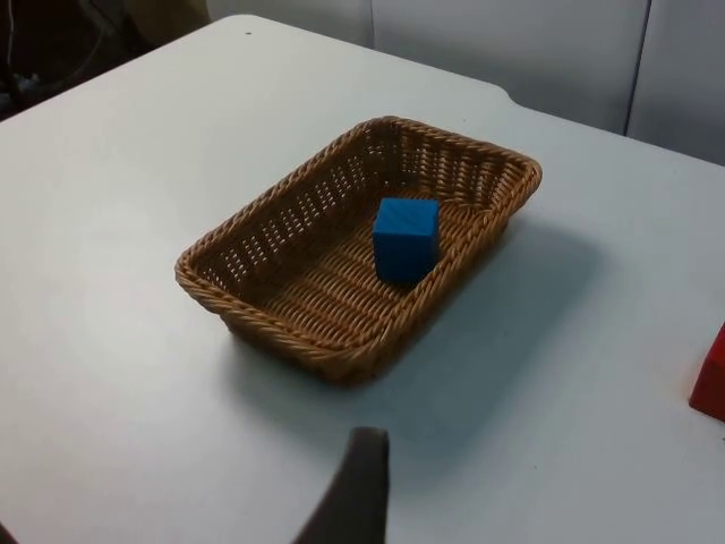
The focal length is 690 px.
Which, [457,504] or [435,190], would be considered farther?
[435,190]

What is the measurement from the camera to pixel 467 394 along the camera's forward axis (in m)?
0.52

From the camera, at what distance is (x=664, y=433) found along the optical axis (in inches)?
18.92

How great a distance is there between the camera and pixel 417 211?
23.01 inches

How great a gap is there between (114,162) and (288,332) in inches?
16.80

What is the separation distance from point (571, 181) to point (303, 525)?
0.45 meters

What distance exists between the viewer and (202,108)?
2.903 ft

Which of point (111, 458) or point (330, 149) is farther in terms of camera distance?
point (330, 149)

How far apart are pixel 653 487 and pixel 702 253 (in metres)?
0.26

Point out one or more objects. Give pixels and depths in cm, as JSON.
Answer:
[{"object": "blue cube", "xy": [407, 237], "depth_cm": 56.6}]

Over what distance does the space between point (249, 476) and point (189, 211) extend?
1.099ft

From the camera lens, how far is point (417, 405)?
51.1cm

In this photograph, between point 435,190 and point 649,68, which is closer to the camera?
point 435,190

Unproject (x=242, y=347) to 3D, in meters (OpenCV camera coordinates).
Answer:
(-0.097, 0.046, 0.566)

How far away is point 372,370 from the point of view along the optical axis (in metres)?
0.54

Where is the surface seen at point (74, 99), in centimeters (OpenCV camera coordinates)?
(-38.0, -25.6, 92.4)

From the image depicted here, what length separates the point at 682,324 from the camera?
0.56m

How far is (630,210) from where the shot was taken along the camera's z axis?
0.67 meters
